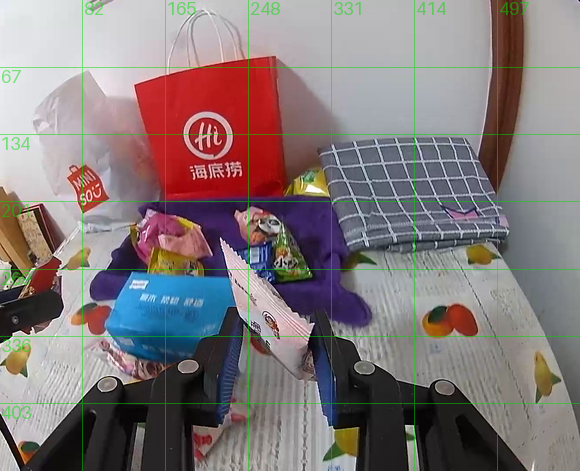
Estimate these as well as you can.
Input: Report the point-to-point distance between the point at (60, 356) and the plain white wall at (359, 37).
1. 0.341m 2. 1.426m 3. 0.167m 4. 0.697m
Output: 4
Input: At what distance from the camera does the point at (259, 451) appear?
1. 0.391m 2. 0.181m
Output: 2
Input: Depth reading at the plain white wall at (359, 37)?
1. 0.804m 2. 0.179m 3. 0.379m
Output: 3
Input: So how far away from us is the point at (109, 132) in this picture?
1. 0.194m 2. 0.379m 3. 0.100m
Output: 2
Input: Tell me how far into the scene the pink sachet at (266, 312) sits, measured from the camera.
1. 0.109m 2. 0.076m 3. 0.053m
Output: 1
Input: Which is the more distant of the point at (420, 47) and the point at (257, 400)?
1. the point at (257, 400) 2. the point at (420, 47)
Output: 2
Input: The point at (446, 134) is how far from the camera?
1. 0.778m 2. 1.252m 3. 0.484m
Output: 3
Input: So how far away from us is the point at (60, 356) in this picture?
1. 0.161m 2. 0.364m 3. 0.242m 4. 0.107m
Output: 3
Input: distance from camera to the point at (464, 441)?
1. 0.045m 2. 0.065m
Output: 1
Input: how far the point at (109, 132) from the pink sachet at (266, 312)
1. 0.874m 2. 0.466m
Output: 2
